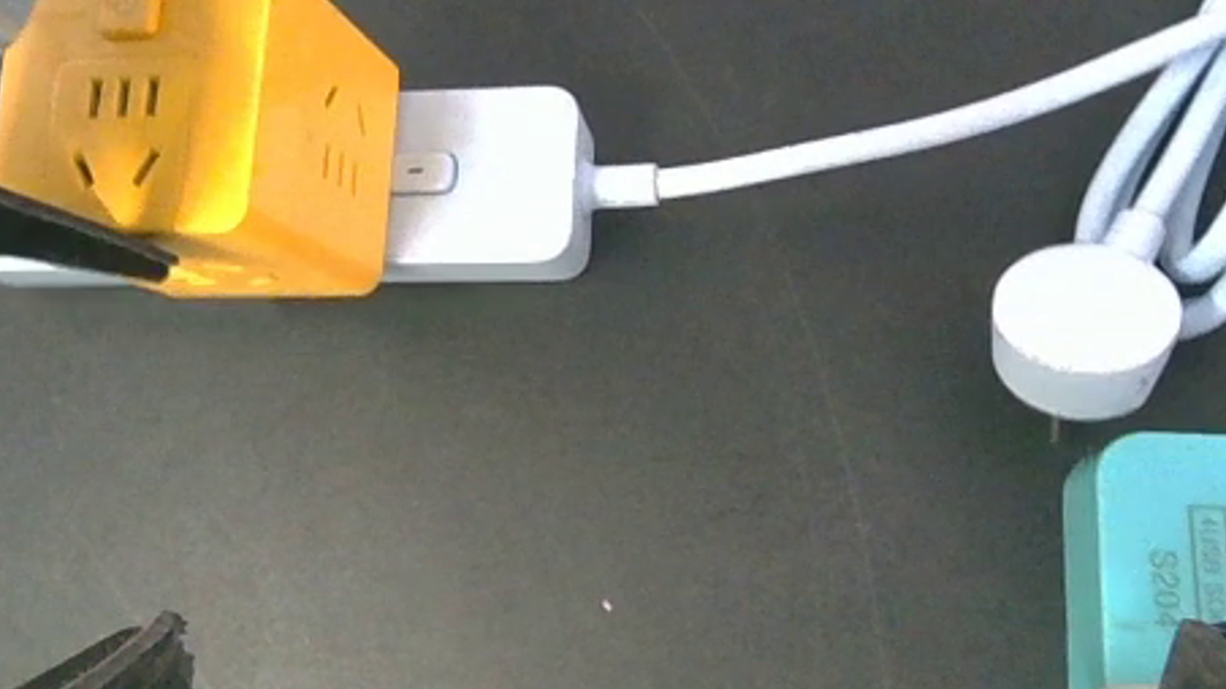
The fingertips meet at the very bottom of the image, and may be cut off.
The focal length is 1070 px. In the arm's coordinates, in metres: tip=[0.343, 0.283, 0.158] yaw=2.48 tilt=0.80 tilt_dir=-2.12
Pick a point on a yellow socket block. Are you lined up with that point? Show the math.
Yellow socket block: at (191, 99)
Spot straight below the gripper: (756, 685)
Error right in the image ≈ -0.098 m
Error up in the image ≈ 0.103 m
Image right, in the arm's axes = (cos(yaw), sin(yaw)) = (cos(2.48), sin(2.48)) = (-0.789, 0.614)
Image up, in the arm's axes = (-sin(yaw), cos(yaw)) = (-0.614, -0.789)
Move = error right × image right + error up × image up = -0.098 × (-0.789, 0.614) + 0.103 × (-0.614, -0.789) = (0.014, -0.141) m
Goal = tip + move = (0.343, 0.283) + (0.014, -0.141) = (0.357, 0.142) m
Length of the move = √(0.014² + (-0.141)²) = 0.142 m
Lined up (within 0.02 m)? 0.142 ≥ 0.02, so no
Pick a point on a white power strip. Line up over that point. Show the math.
White power strip: at (492, 161)
Spot straight below the gripper: (756, 685)
Error right in the image ≈ -0.059 m
Error up in the image ≈ 0.120 m
Image right, in the arm's axes = (cos(yaw), sin(yaw)) = (cos(2.48), sin(2.48)) = (-0.789, 0.614)
Image up, in the arm's axes = (-sin(yaw), cos(yaw)) = (-0.614, -0.789)
Move = error right × image right + error up × image up = -0.059 × (-0.789, 0.614) + 0.120 × (-0.614, -0.789) = (-0.027, -0.131) m
Goal = tip + move = (0.343, 0.283) + (-0.027, -0.131) = (0.316, 0.152) m
Length of the move = √((-0.027)² + (-0.131)²) = 0.134 m
Lined up before the move (within 0.02 m)? 0.134 ≥ 0.02, so no
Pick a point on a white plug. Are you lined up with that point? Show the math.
White plug: at (1083, 316)
Spot straight below the gripper: (756, 685)
Error right in the image ≈ 0.072 m
Error up in the image ≈ 0.072 m
Image right, in the arm's axes = (cos(yaw), sin(yaw)) = (cos(2.48), sin(2.48)) = (-0.789, 0.614)
Image up, in the arm's axes = (-sin(yaw), cos(yaw)) = (-0.614, -0.789)
Move = error right × image right + error up × image up = 0.072 × (-0.789, 0.614) + 0.072 × (-0.614, -0.789) = (-0.101, -0.013) m
Goal = tip + move = (0.343, 0.283) + (-0.101, -0.013) = (0.242, 0.270) m
Length of the move = √((-0.101)² + (-0.013)²) = 0.102 m
Lined up (within 0.02 m)? 0.102 ≥ 0.02, so no
